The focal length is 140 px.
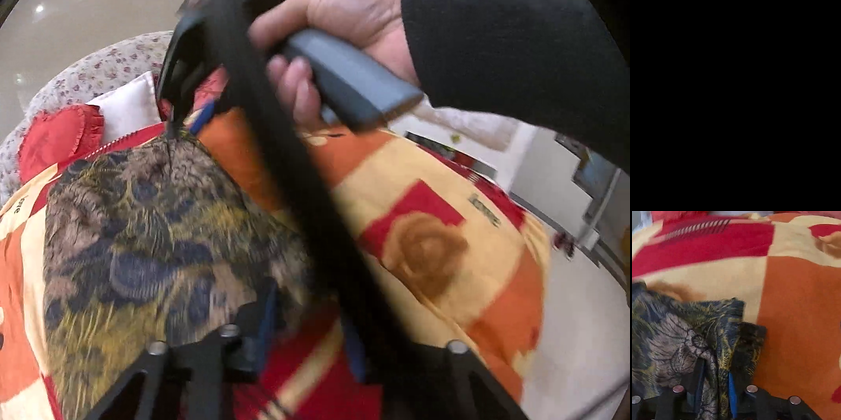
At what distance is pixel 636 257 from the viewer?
0.246 meters

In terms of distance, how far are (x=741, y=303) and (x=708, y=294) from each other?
0.172 ft

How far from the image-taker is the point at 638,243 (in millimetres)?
281

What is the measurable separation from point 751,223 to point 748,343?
216 millimetres

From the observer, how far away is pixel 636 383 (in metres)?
0.116

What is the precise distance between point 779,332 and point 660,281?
0.559ft

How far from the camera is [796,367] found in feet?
0.408

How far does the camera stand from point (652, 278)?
188 mm

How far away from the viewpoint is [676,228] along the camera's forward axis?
0.270 meters

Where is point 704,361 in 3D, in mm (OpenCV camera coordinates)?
(-24, 35, 101)

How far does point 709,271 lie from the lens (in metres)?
0.169

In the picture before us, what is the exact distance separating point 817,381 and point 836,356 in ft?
0.113

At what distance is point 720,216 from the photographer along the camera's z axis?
26.4cm

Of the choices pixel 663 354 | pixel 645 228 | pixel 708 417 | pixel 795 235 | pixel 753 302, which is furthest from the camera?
pixel 645 228

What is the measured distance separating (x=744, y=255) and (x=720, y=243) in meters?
0.049

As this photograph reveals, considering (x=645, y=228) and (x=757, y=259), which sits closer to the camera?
(x=757, y=259)

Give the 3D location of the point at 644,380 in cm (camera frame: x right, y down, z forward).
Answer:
(-9.6, 6.9, 11.6)

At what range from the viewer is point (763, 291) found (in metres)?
0.148

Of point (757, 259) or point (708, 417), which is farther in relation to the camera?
point (757, 259)

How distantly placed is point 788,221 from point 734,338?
0.334m

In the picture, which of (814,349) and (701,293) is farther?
(701,293)

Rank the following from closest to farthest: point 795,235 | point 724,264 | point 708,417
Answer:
point 708,417 < point 724,264 < point 795,235

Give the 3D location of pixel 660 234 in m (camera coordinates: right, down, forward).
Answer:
(-0.180, -0.209, 0.276)
